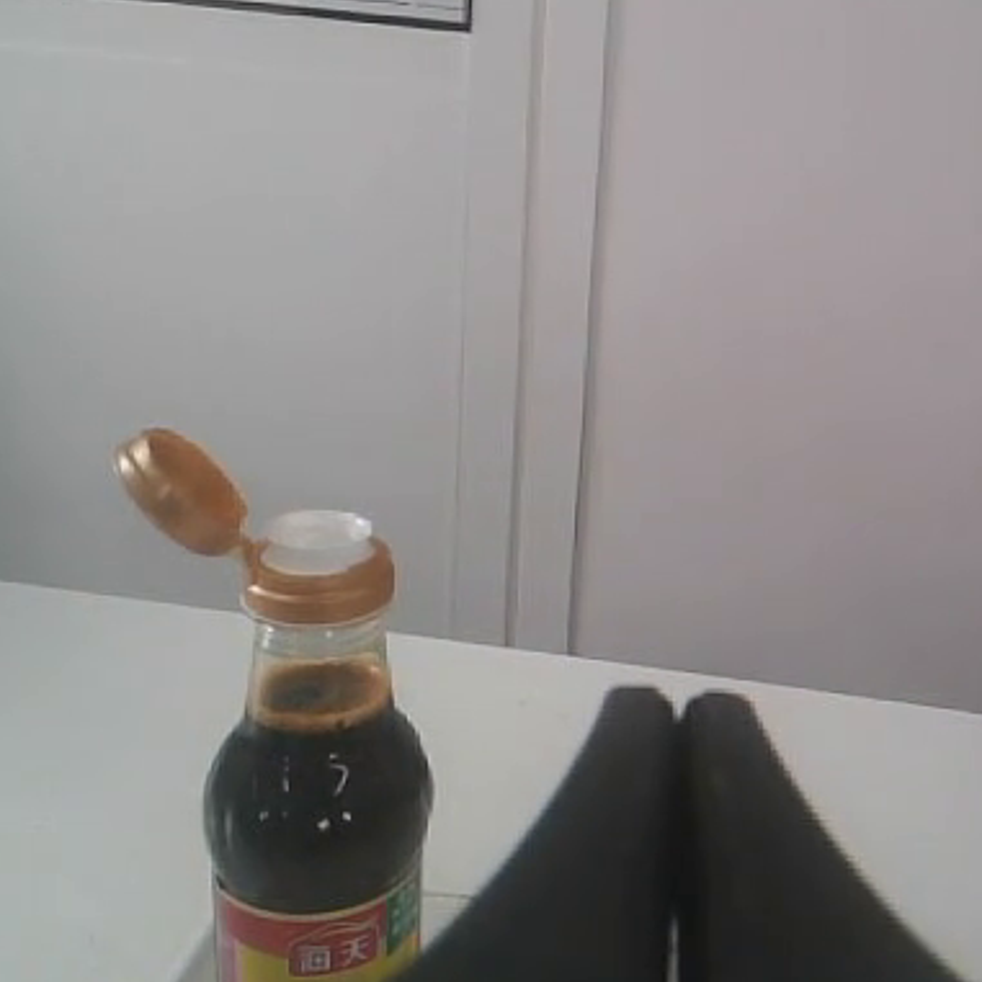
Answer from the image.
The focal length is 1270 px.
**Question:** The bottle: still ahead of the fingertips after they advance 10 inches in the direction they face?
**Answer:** nope

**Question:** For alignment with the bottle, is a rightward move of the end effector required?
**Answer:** nope

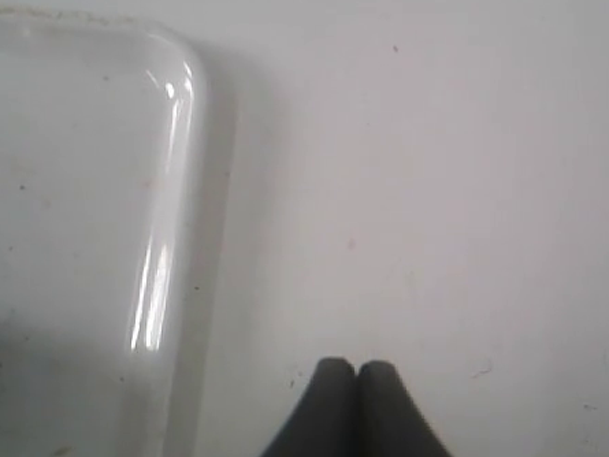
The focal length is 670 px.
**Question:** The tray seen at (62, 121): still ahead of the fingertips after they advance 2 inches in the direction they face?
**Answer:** yep

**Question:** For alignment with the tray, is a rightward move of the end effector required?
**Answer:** nope

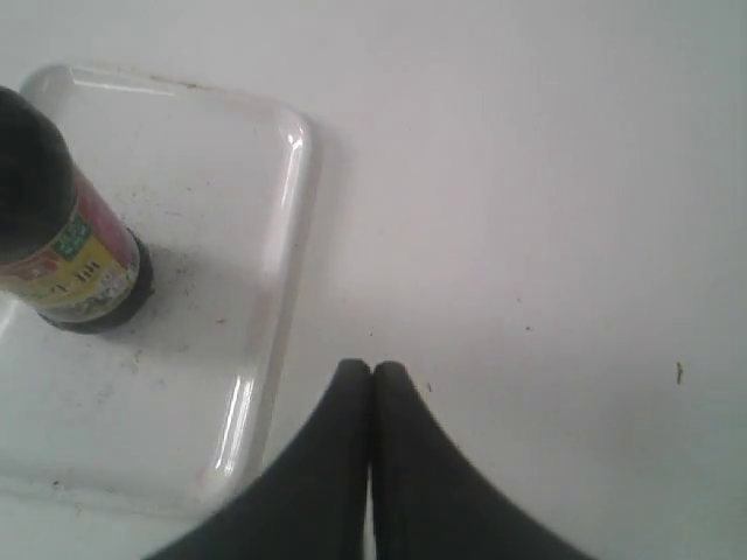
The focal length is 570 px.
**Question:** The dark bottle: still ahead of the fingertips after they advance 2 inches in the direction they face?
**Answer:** yep

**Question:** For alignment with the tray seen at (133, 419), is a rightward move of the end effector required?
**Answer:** nope

